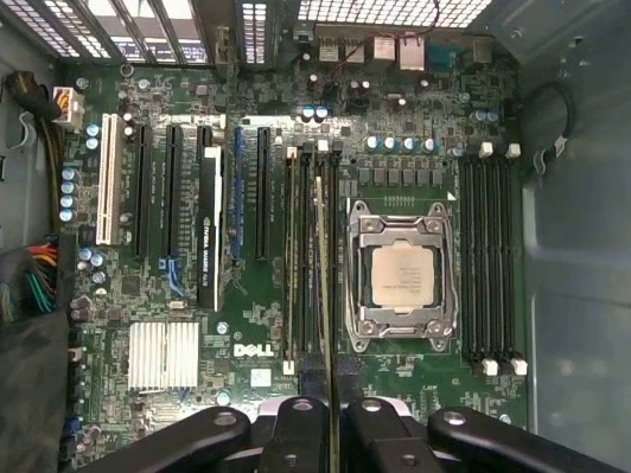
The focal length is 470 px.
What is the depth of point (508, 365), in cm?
31.0
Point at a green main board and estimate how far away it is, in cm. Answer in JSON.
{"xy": [401, 369], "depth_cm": 32.1}
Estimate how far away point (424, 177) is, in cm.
32.8
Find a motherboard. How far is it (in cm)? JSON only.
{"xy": [280, 227], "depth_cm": 32.3}
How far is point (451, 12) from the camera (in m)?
0.288
